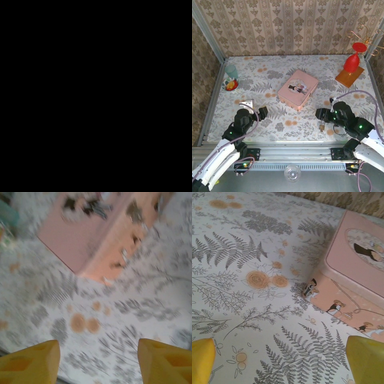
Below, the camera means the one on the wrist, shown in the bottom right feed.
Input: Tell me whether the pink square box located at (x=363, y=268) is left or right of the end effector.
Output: Right.
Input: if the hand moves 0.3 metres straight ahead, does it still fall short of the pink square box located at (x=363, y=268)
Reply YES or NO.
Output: NO.
